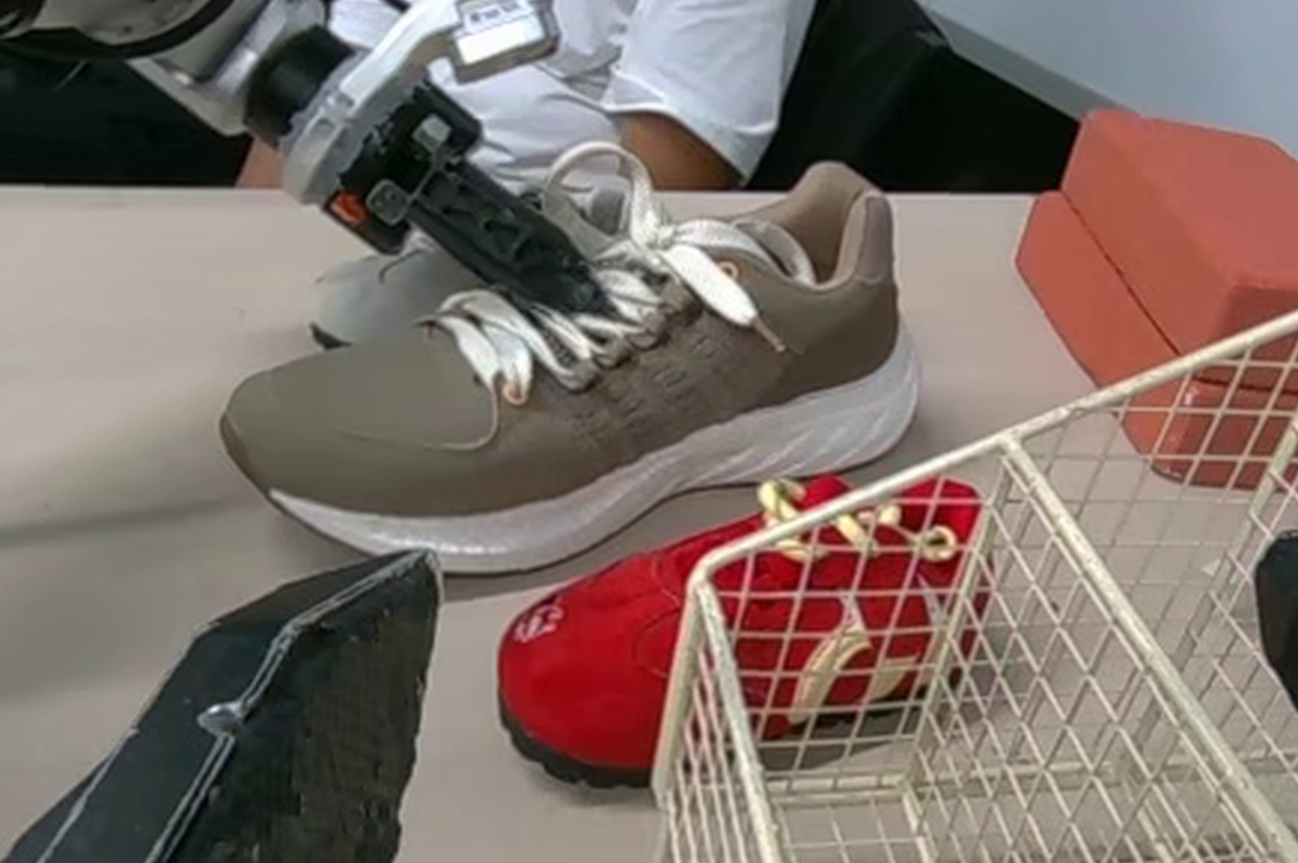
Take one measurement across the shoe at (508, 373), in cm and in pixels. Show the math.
Physical span ~ 22.8 cm
Endpoints: (237, 462), (891, 250)
Apparent span = sqrt((891 - 237)**2 + (462 - 250)**2) = 688 px
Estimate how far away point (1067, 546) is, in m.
0.22
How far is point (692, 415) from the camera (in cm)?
38.2
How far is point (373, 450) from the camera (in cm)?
34.5
